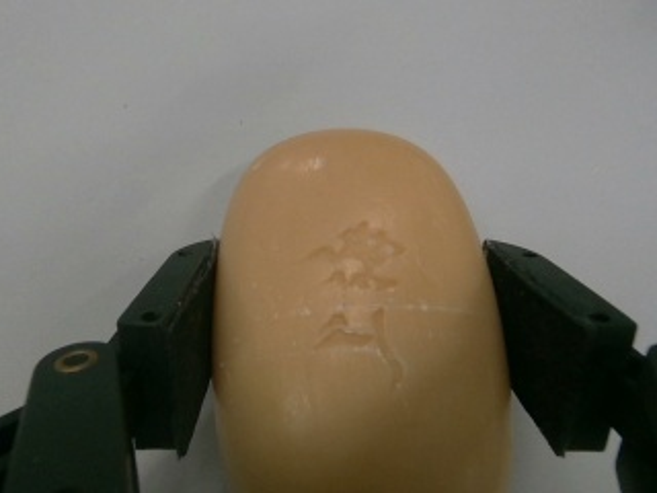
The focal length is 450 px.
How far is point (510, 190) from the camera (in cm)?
12.7
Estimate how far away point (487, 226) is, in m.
0.122
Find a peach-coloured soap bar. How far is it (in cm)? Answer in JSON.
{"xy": [362, 385], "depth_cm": 7.0}
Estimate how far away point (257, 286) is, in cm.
8.0
